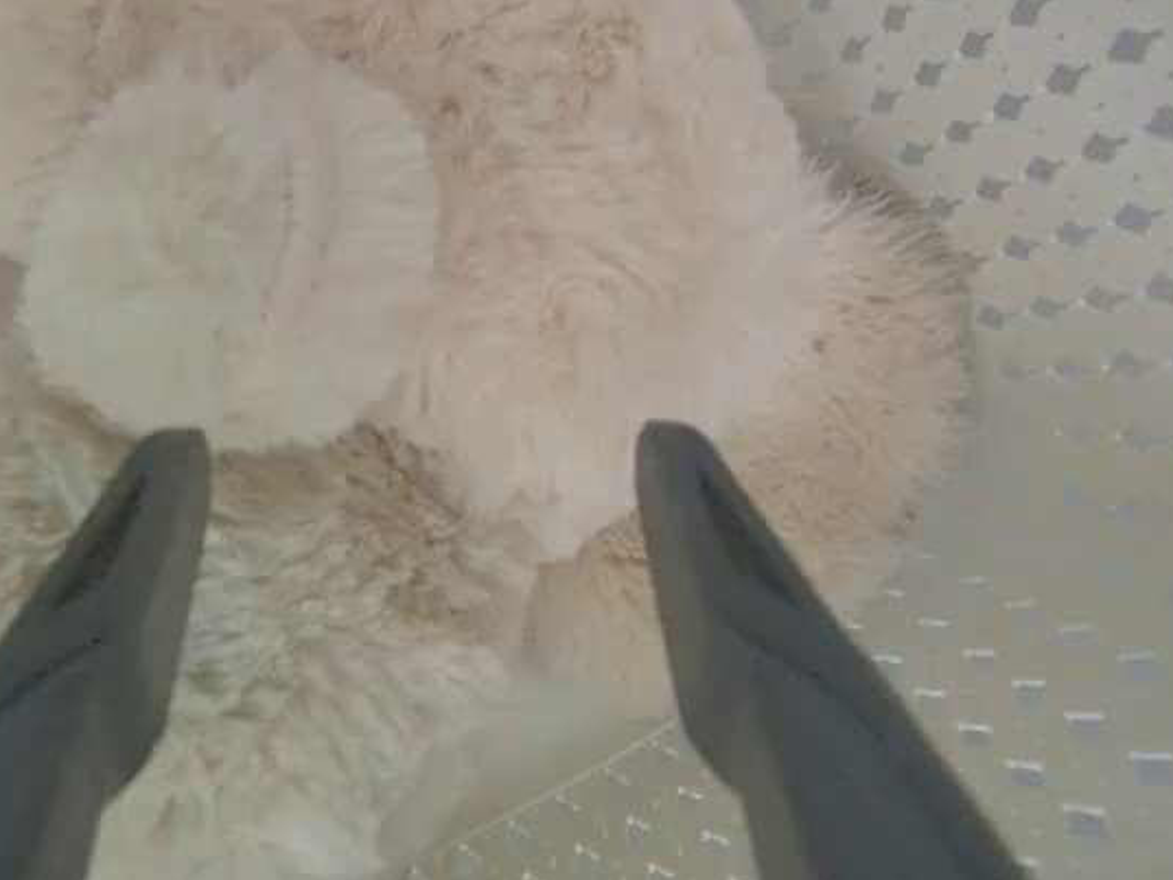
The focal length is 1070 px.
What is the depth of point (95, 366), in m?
0.13
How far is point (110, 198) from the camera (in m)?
0.13
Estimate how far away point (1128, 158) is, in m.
0.17
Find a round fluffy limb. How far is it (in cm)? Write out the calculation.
Location: (228, 244)
Edge pixels: (71, 153), (411, 349)
Size in pixels = √((411 − 71)² + (349 − 153)²) = 392 px
Physical size ≈ 4.8 cm
Depth = focal length × physical size / size in pixels = 1070 × 4.8 / 392 = 13.1 cm
